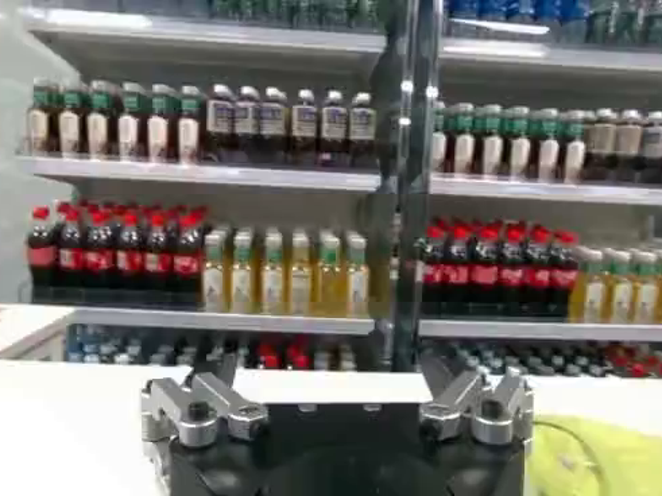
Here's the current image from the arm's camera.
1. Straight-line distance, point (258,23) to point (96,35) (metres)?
0.399 metres.
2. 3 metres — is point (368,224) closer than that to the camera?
Yes.
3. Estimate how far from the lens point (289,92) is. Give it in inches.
53.8 inches.
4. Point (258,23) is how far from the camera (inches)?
43.4 inches.
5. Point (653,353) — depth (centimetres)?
143.5 centimetres.
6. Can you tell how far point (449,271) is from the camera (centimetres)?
116.0 centimetres.
